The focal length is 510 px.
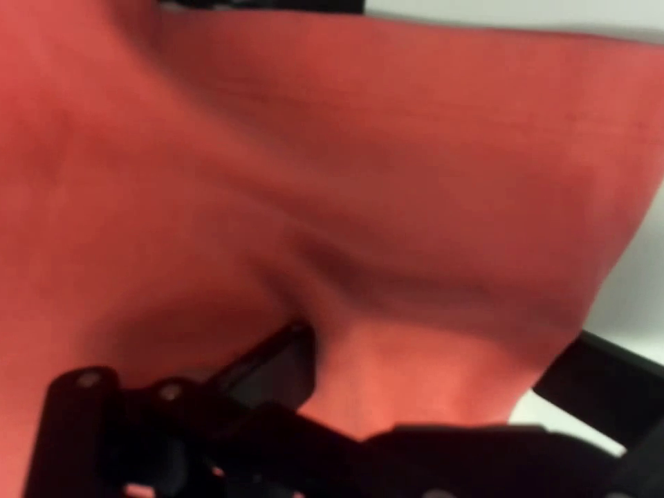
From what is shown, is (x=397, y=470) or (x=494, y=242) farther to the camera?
(x=494, y=242)

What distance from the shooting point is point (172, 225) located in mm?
135

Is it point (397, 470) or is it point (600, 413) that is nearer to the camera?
point (397, 470)

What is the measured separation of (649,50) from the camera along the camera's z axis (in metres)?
0.12

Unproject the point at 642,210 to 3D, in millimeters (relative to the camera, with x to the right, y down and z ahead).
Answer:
(80, -10, 136)

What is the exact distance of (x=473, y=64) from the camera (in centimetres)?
12.5

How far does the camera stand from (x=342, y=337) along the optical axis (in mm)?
143

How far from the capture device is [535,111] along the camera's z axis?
127 mm

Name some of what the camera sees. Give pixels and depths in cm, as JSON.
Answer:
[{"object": "sweatshirt", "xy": [381, 167], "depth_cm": 13.2}]

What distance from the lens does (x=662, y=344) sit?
15.4 centimetres

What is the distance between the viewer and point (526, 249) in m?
0.14

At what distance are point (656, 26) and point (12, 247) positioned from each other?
0.17 m

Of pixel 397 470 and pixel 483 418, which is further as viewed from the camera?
pixel 483 418

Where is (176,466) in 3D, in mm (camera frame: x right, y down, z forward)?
(-31, 43, 99)

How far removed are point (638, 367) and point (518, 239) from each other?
1.55 inches

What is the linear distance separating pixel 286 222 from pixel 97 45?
0.06 metres

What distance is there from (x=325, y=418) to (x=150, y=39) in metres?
0.10

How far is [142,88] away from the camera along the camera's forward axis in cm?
12.4
